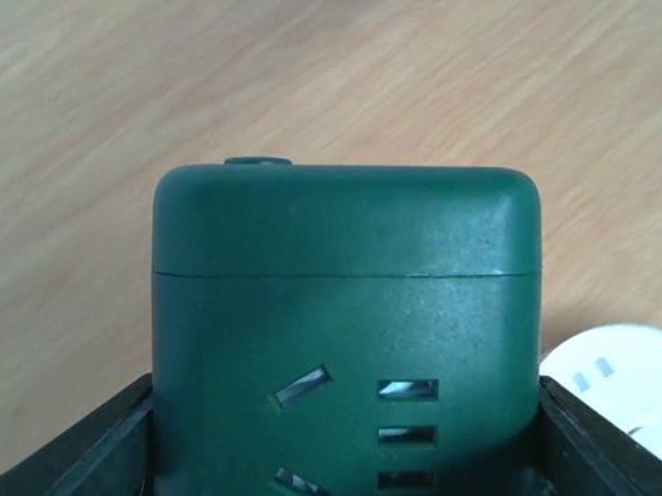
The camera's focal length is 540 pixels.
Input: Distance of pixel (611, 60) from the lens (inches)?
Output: 12.7 in.
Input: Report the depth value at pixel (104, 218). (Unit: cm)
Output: 30.9 cm.
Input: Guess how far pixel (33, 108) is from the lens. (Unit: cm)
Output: 34.2 cm.
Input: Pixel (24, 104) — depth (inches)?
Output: 13.5 in.
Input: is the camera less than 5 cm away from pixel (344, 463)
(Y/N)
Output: N.
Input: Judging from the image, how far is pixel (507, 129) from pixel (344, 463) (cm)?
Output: 27.5 cm.
